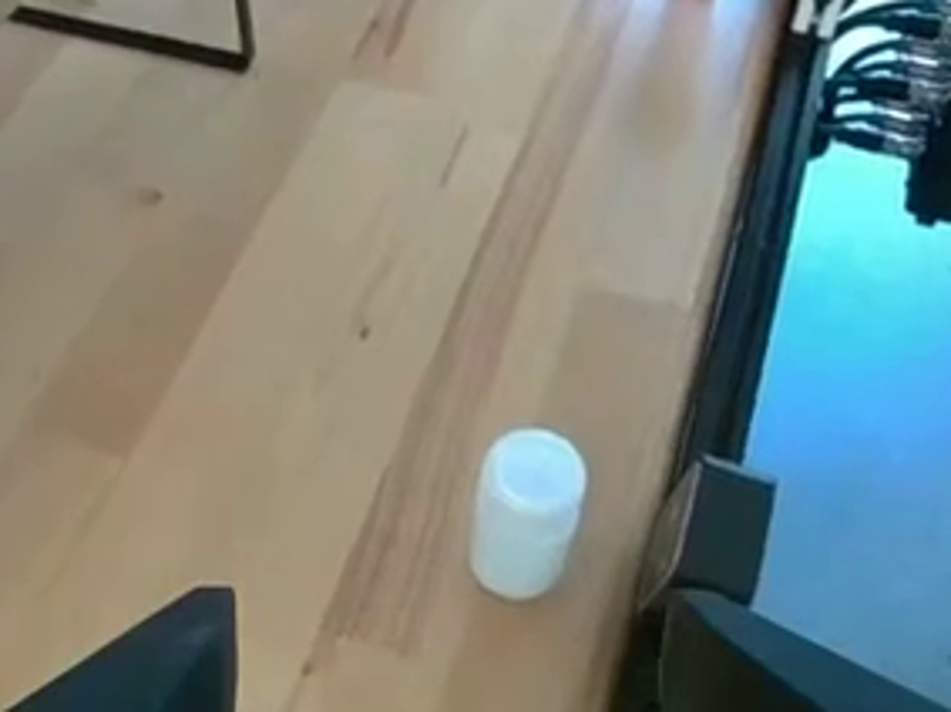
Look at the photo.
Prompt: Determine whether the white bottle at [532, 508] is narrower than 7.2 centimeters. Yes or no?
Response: yes

